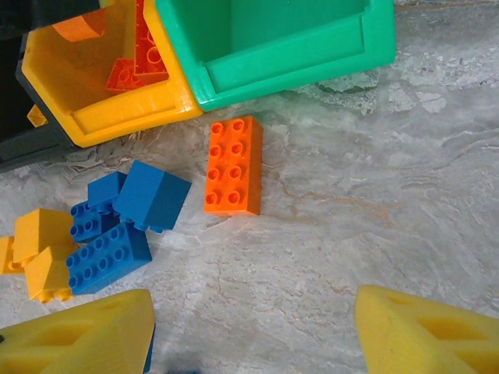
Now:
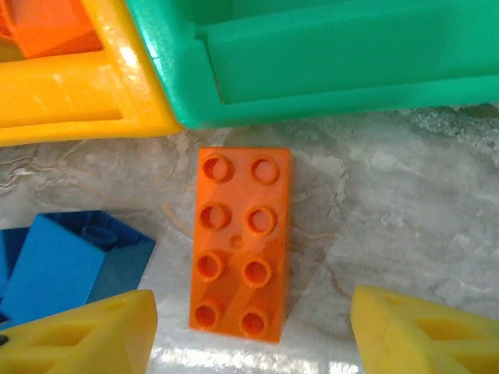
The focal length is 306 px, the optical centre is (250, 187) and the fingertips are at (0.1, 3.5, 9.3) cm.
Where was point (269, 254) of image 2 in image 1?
[241, 163]
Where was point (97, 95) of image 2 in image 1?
[165, 100]
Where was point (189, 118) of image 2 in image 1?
[203, 103]
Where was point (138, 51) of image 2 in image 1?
[182, 77]
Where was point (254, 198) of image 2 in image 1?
[234, 139]
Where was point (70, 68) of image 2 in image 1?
[155, 89]
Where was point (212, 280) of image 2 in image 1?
[214, 181]
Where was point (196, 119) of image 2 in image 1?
[206, 102]
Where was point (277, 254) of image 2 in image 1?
[245, 163]
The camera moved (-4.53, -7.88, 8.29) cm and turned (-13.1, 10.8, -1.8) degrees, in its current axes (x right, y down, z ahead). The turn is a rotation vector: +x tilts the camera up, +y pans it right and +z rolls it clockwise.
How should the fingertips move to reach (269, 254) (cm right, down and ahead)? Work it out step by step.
Match in image 1: (241, 163)
Lens distortion: small
Without the rotation = (241, 163) rotated by (13.1, -10.8, 1.8) degrees = (182, 87)
Parallax in y = 87 - 254 = -167 px
Pixels from centre = 87 - 187 = -100 px
Depth = (focal length * move down - pixels from centre * move ahead) / parallax = (306 * (-7.88) - (-100) * 8.29) / (-167) = (-2411.28 - (-829)) / (-167) = -1582.28 / (-167) = 9.5 cm
Right of the camera = (x - centre x) * depth / focal length = (269 - 250) * 9.5 / 306 = 0.6 cm
Down from the camera = (y - centre y) * depth / focal length = (254 - 187) * 9.5 / 306 = 2.1 cm
Offset = (right, down, depth) - fingertips = (0.6, 2.1, 9.5) - (0.1, 3.5, 9.3) = (0.5, -1.4, 0.2) cm
Between the fingers? maybe
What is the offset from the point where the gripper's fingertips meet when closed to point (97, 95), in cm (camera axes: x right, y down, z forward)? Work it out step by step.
Match in image 1: (165, 100)
Lens distortion: small
Without the rotation = (165, 100) rotated by (13.1, -10.8, 1.8) degrees = (90, 2)
Parallax in y = 2 - 95 = -93 px
Pixels from centre = 2 - 187 = -185 px
Depth = (focal length * move down - pixels from centre * move ahead) / parallax = (306 * (-7.88) - (-185) * 8.29) / (-93) = (-2411.28 - (-1533.65)) / (-93) = -877.63 / (-93) = 9.4 cm
Right of the camera = (x - centre x) * depth / focal length = (97 - 250) * 9.4 / 306 = -4.7 cm
Down from the camera = (y - centre y) * depth / focal length = (95 - 187) * 9.4 / 306 = -2.8 cm
Offset = (right, down, depth) - fingertips = (-4.7, -2.8, 9.4) - (0.1, 3.5, 9.3) = (-4.8, -6.3, 0.1) cm
Between the fingers? no
